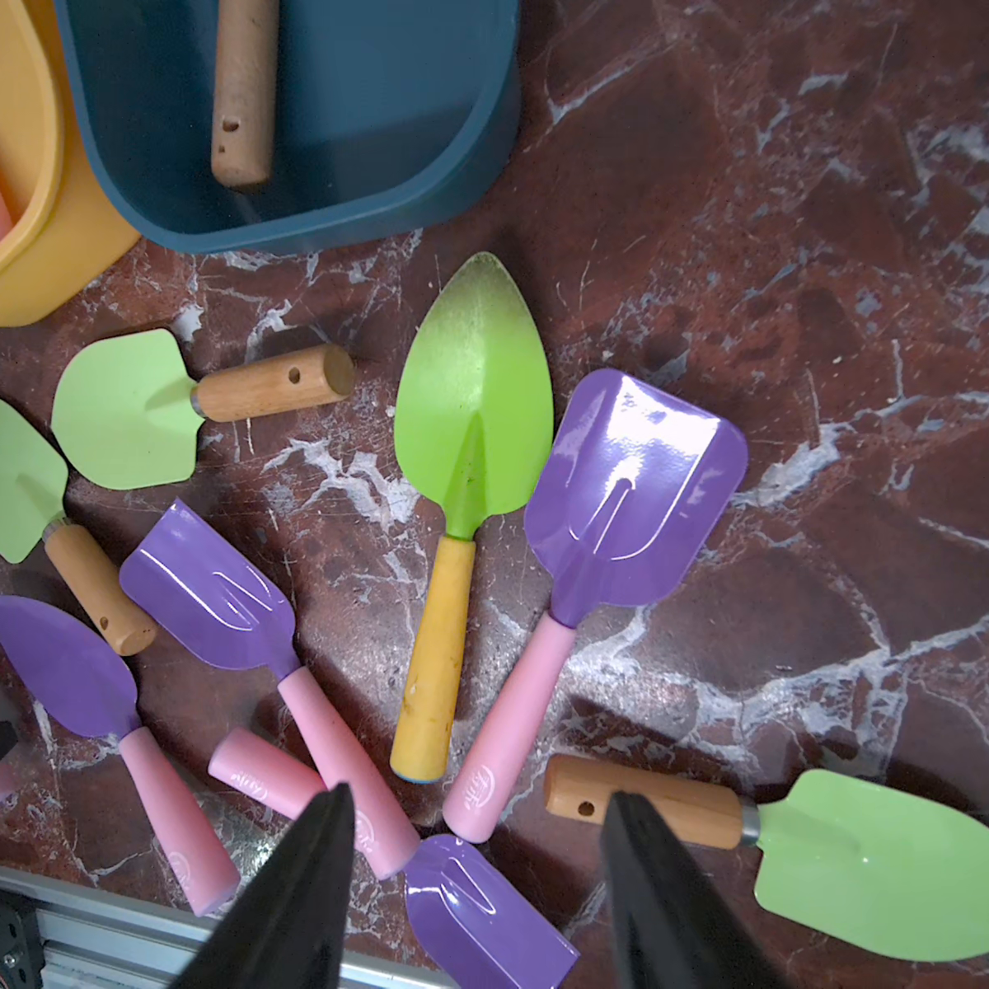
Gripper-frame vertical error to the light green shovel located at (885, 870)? You'd move 14.4 cm down.
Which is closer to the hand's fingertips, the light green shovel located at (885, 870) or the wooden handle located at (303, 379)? The wooden handle is closer.
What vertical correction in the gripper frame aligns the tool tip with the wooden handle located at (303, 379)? The gripper should go 2.5 cm up.
